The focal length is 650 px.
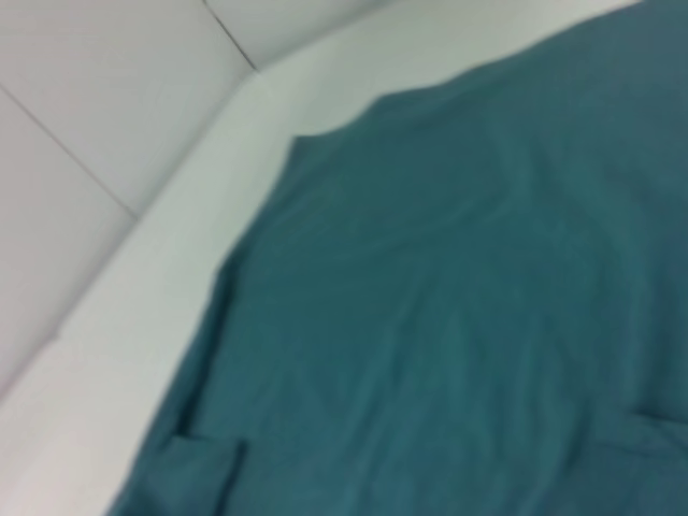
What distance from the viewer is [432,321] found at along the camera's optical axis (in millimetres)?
424

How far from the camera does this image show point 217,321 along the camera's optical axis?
0.59 m

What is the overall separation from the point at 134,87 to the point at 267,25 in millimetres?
246

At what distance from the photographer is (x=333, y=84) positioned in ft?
2.86

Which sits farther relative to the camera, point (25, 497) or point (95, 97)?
point (95, 97)

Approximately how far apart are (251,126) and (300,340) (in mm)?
547

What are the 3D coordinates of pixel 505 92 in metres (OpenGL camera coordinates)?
(0.137, 0.148, -0.576)

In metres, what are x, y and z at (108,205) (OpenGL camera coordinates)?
(-0.354, 0.081, -0.960)

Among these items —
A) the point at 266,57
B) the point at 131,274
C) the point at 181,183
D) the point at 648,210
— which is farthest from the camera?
the point at 266,57

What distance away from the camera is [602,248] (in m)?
0.38

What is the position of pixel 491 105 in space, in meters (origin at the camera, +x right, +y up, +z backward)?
(0.125, 0.136, -0.575)

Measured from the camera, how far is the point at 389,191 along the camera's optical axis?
57.6cm

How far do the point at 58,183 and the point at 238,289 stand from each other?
1.423 ft

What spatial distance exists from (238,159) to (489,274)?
21.77 inches

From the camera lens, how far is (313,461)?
1.309 ft

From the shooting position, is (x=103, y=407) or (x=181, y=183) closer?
(x=103, y=407)

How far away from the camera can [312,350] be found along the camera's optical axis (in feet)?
1.58

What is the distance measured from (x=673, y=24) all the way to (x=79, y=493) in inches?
23.82

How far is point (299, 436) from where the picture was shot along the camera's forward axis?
1.384ft

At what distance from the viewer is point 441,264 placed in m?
0.46

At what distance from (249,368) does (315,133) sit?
370mm

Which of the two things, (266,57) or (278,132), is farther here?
(266,57)

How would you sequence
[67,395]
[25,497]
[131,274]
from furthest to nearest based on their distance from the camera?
1. [131,274]
2. [67,395]
3. [25,497]
